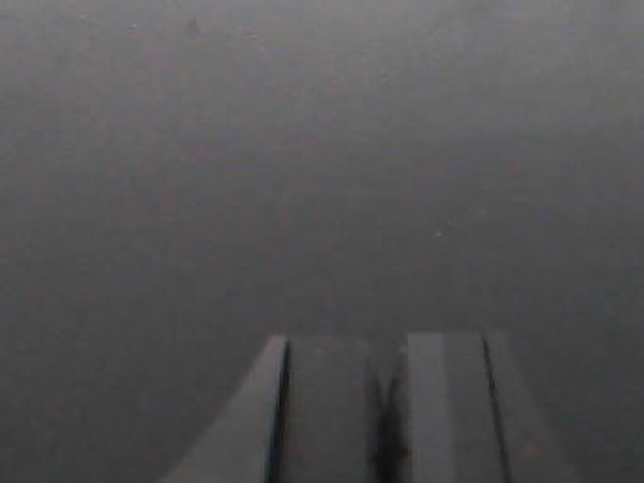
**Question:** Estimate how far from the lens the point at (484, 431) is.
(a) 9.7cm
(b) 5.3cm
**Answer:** (a)

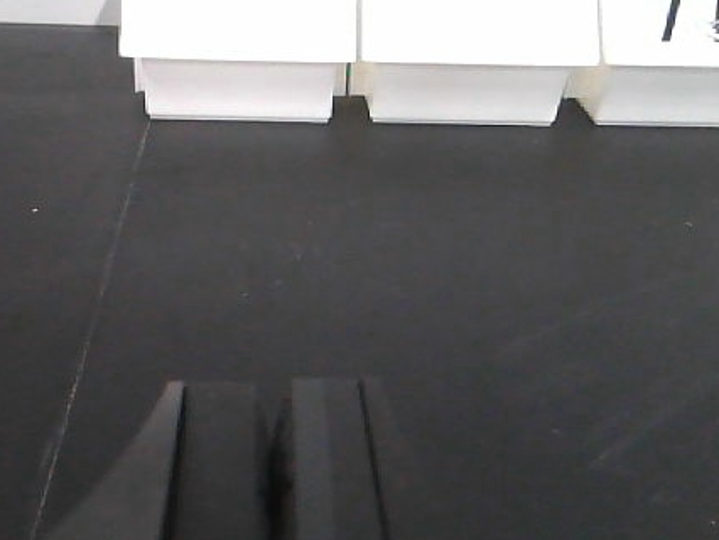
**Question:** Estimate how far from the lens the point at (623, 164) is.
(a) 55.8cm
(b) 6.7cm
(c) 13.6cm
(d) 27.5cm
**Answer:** (a)

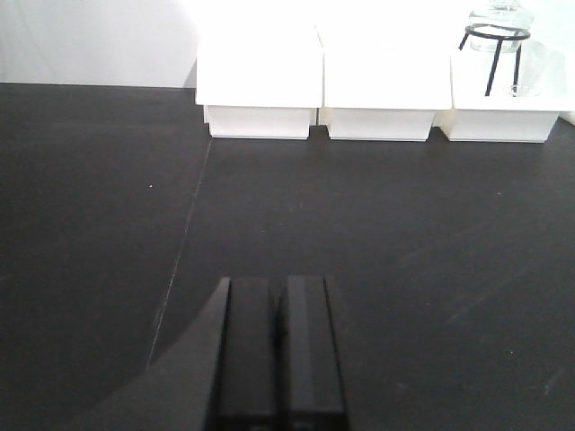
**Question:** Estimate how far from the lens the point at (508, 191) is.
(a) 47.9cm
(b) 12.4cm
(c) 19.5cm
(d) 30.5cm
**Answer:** (a)

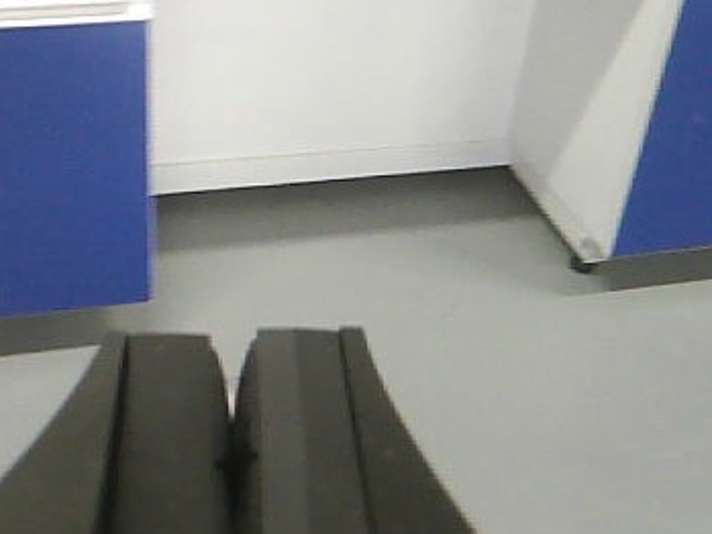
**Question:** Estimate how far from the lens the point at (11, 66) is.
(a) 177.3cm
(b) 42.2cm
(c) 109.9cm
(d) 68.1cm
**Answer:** (c)

